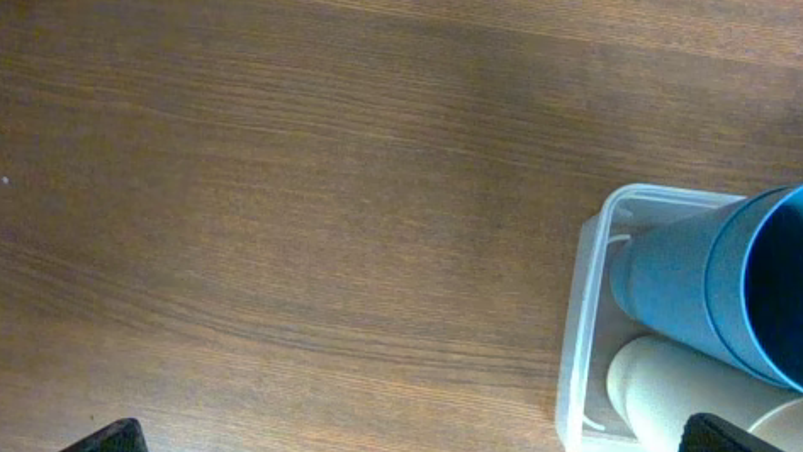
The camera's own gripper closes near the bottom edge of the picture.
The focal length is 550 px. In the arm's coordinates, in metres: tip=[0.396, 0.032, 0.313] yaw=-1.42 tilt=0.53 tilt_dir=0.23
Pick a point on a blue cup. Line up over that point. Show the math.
Blue cup: pixel (802, 282)
Where the gripper would land: (436, 327)
Gap right in the image ≈ 0.195 m
Gap up in the image ≈ 0.034 m
Image right, in the arm's axes = (cos(yaw), sin(yaw)) = (cos(-1.42), sin(-1.42)) = (0.150, -0.989)
Image up, in the arm's axes = (-sin(yaw), cos(yaw)) = (0.989, 0.150)
Move = gap right · image right + gap up · image up = 0.195 · (0.150, -0.989) + 0.034 · (0.989, 0.150) = (0.063, -0.188) m
New position = tip + move = (0.396, 0.032) + (0.063, -0.188) = (0.459, -0.156) m
Length of the move = √(0.063² + (-0.188)²) = 0.198 m
Lined up before moving (within 0.02 m)? 0.198 ≥ 0.02, so no
